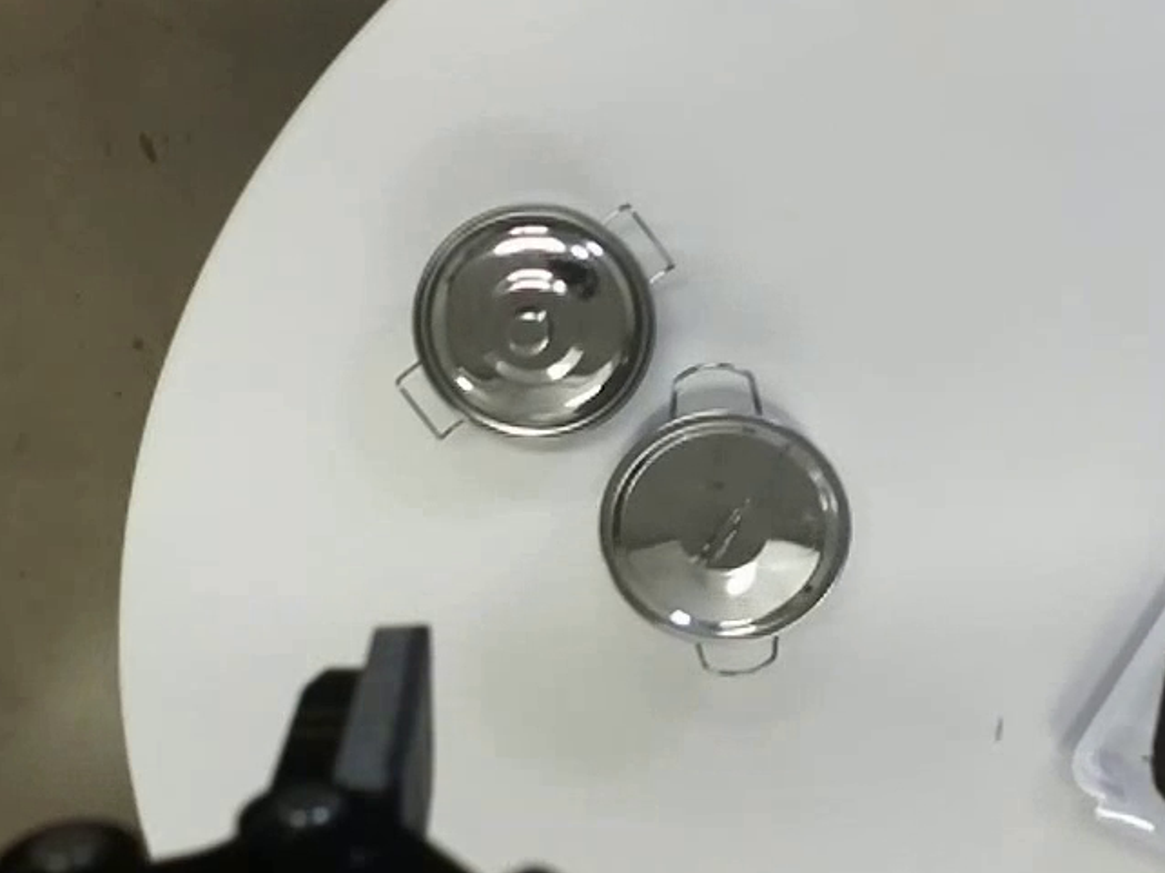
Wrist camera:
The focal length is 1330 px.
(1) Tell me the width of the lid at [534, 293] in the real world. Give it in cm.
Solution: 10.1
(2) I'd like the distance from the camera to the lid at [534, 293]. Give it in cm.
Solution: 54.6
